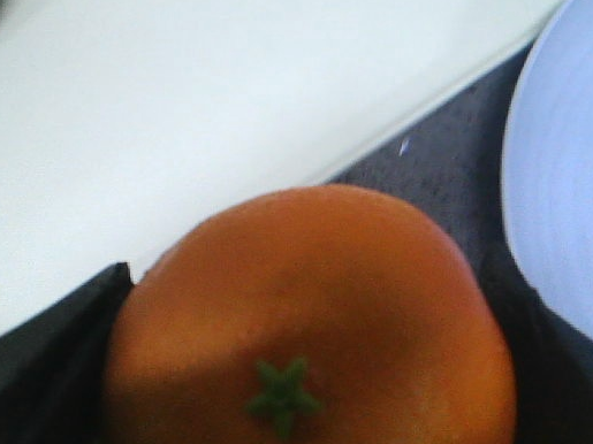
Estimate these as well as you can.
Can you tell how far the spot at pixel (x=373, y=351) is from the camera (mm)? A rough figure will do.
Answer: 80 millimetres
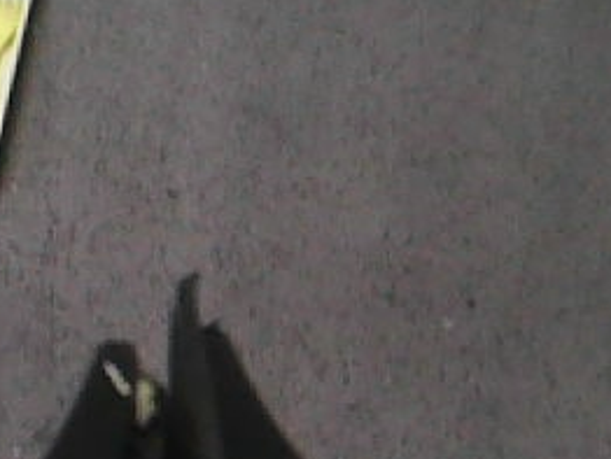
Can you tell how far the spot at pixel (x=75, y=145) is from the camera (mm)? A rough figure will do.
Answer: 497 millimetres
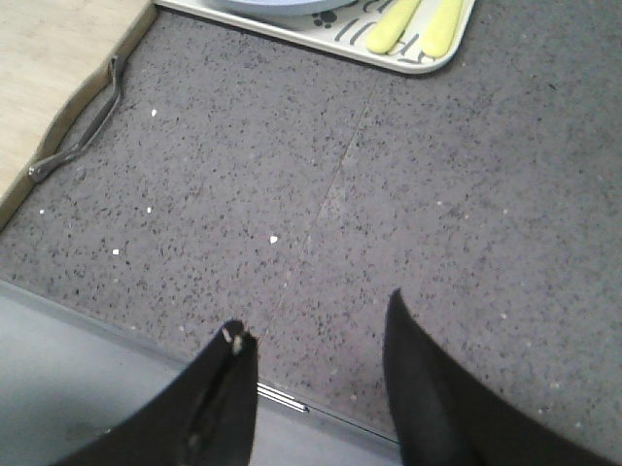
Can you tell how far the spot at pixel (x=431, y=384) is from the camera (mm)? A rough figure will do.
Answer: 81 millimetres
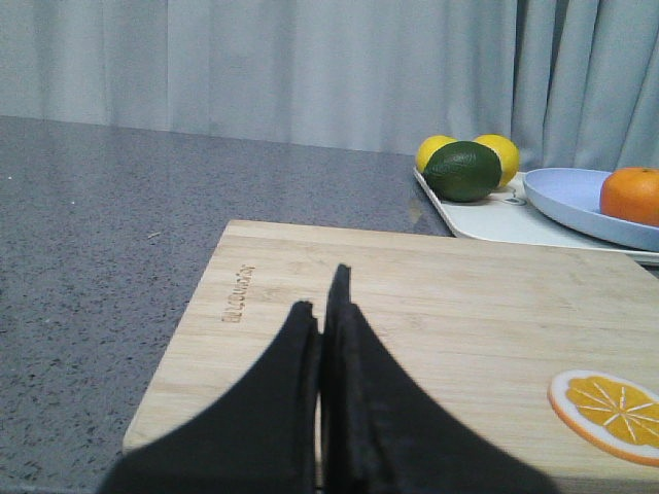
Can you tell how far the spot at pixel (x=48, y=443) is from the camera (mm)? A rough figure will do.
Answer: 203 millimetres
